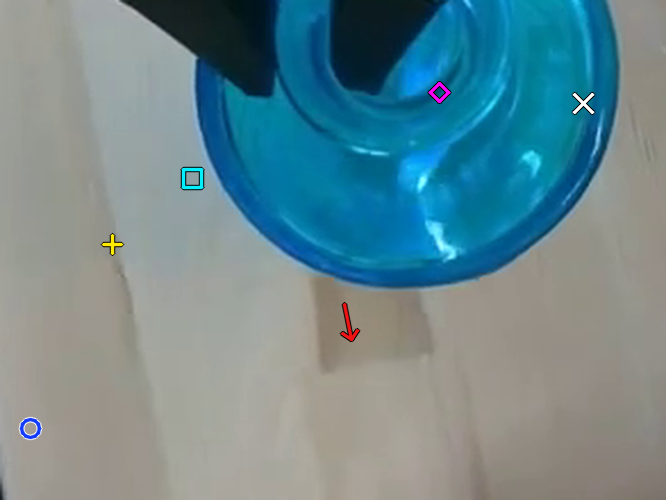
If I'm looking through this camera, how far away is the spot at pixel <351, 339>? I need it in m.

0.203 m

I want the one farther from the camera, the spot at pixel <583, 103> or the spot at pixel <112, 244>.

the spot at pixel <112, 244>

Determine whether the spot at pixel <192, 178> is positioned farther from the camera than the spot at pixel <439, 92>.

yep

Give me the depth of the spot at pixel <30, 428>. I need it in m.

0.223 m

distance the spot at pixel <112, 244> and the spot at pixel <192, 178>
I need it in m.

0.030 m

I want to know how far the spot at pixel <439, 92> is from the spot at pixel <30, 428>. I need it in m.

0.170 m

